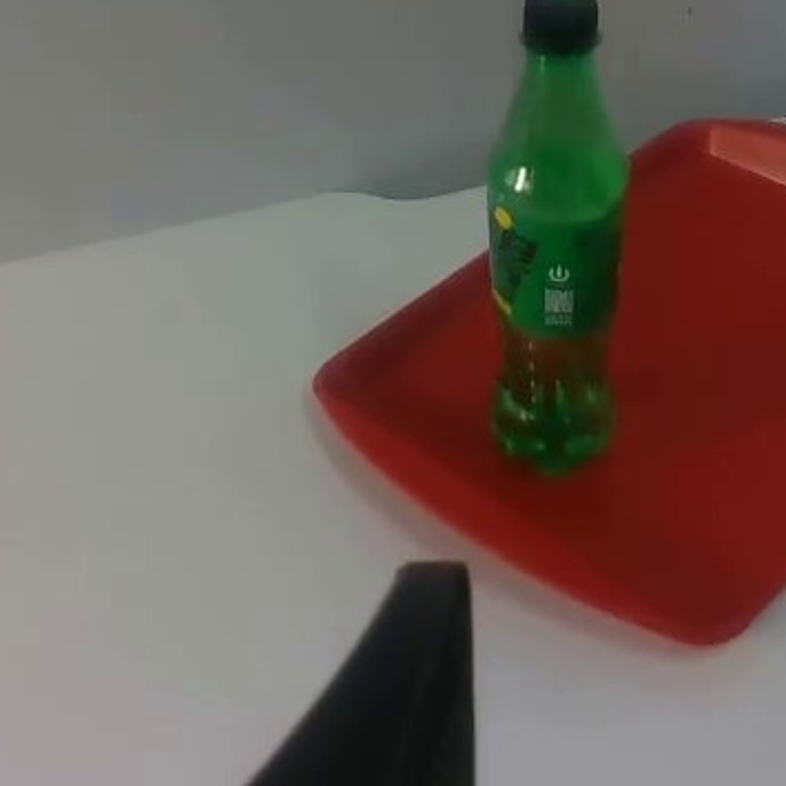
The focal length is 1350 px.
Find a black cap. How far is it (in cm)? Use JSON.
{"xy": [561, 12], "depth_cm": 51.5}
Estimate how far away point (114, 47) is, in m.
0.733
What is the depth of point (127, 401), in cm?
69.9
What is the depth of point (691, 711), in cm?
55.3
